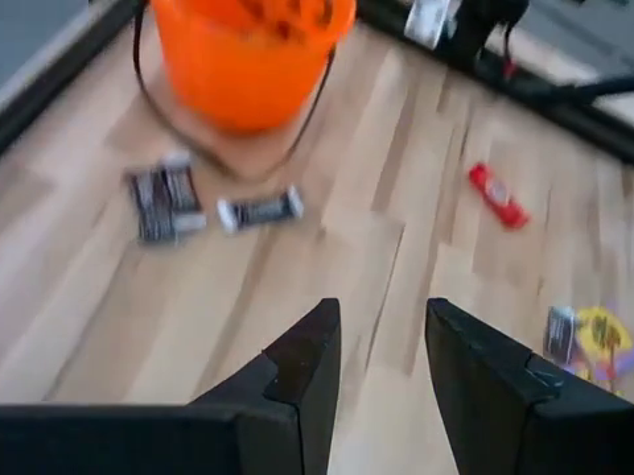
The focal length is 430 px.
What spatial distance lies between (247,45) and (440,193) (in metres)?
0.276

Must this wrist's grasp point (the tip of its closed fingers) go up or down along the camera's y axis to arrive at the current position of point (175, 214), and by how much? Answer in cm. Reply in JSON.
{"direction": "up", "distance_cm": 4.1}

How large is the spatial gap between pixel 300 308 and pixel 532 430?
345 mm

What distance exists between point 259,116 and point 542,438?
413 mm

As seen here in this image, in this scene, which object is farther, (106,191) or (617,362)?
(617,362)

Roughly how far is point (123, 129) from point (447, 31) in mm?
446

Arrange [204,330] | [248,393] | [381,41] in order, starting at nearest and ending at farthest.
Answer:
[248,393]
[204,330]
[381,41]

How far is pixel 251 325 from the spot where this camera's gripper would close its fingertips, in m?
0.283

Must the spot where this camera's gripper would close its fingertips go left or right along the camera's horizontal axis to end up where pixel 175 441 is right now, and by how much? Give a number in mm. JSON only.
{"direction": "left", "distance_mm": 29}

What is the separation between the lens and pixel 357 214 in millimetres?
455

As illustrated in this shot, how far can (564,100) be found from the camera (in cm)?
58.7

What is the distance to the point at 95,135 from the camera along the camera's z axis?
1.358 ft

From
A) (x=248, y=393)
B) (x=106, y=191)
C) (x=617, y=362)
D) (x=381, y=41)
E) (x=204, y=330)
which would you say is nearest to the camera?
(x=248, y=393)

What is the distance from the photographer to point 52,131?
0.404 metres

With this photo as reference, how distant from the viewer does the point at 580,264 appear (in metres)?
0.512

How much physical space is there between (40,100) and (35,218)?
0.379ft

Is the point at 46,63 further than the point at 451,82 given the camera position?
No

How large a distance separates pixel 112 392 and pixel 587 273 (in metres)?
0.527

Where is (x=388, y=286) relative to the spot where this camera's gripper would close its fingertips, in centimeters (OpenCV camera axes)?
(5.6, 3.0, 31.9)

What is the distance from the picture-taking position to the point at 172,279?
37.5cm

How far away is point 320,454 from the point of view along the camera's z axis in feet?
0.249

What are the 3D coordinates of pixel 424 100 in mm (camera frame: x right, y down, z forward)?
(143, -181, 560)

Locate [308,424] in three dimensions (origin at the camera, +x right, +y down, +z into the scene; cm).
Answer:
(-0.1, 2.8, 6.4)

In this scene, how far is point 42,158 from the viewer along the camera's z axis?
1.281 feet

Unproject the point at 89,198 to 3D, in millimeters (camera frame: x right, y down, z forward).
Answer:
(-198, -34, 386)

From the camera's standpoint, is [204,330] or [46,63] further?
[46,63]

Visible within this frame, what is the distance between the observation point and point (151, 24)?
1.593ft
